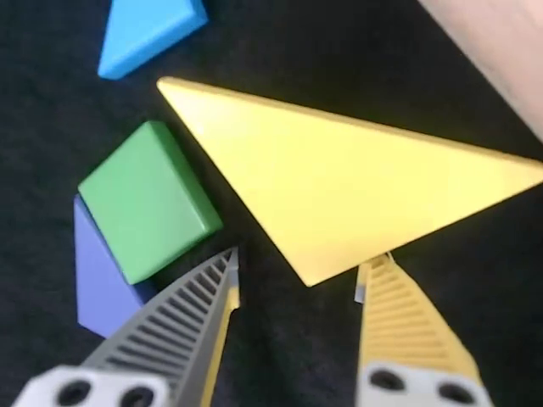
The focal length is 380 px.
Based on this photo, what's the distance between the yellow triangle near (355, 183) and the surface at (327, 129)? Answer in a sentence. -> The surface at (327, 129) lies at a distance from the yellow triangle near (355, 183) of about 1.6 cm.
Which object, the yellow triangle near (355, 183) or the surface at (258, 343), has more distance to the camera? Answer in a sentence. -> Between the yellow triangle near (355, 183) and the surface at (258, 343), the object deeper in the scene is the surface at (258, 343).
Give me the depth of the surface at (527, 131). Answer in a sentence. -> Along the camera's viewing axis, the surface at (527, 131) is 9.9 cm out.
Camera-to-surface at (455, 391) range? Answer in a sentence. -> From the look of it, the surface at (455, 391) is 7.0 cm from the camera.
Find the real distance, not the image one, between the surface at (410, 226) and the surface at (237, 111). Answer in a sentence. -> Measured point to point, the surface at (410, 226) and the surface at (237, 111) are 5.5 cm apart.
How far apart, point to point, are the surface at (455, 391) and the surface at (412, 315)? Answer in a sentence. -> The surface at (455, 391) and the surface at (412, 315) are 2.5 cm apart.
depth of the surface at (412, 315)
Answer in a sentence. -> The distance from the camera to the surface at (412, 315) is 9.4 cm.
